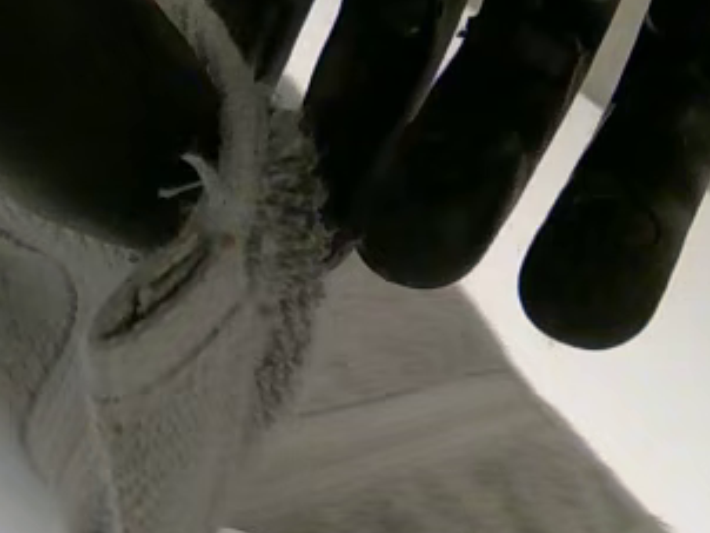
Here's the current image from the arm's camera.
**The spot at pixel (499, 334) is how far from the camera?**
422 mm

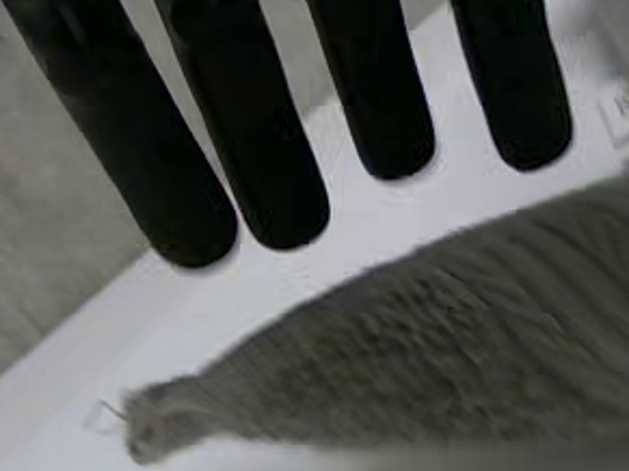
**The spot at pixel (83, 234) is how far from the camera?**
547 mm

